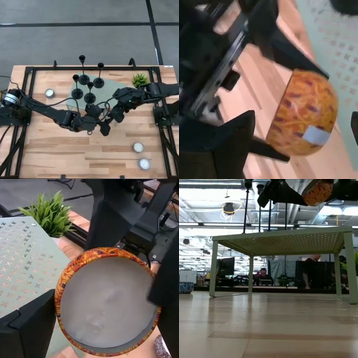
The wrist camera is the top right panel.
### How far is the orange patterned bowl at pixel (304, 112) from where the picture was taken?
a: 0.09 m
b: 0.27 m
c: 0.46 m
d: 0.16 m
a

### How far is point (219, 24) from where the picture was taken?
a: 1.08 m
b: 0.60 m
b

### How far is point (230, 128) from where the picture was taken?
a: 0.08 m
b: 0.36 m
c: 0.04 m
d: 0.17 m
a

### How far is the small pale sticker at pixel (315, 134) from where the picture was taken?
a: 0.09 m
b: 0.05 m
a

